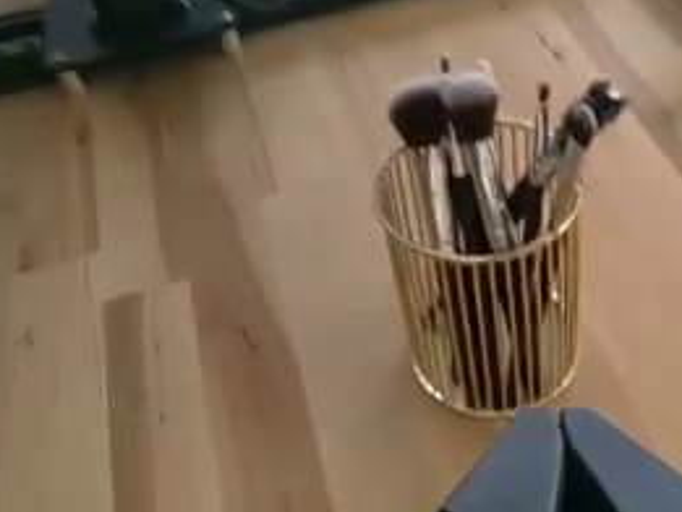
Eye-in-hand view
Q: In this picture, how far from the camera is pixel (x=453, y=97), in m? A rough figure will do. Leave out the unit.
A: 0.33
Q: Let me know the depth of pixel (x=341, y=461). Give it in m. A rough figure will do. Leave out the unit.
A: 0.36
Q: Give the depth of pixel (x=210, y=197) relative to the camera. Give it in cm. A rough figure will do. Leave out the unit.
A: 50
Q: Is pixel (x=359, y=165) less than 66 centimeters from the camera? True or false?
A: True.
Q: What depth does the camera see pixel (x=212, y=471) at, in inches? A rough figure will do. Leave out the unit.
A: 15
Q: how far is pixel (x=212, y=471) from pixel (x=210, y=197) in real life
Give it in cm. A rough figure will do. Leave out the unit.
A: 18
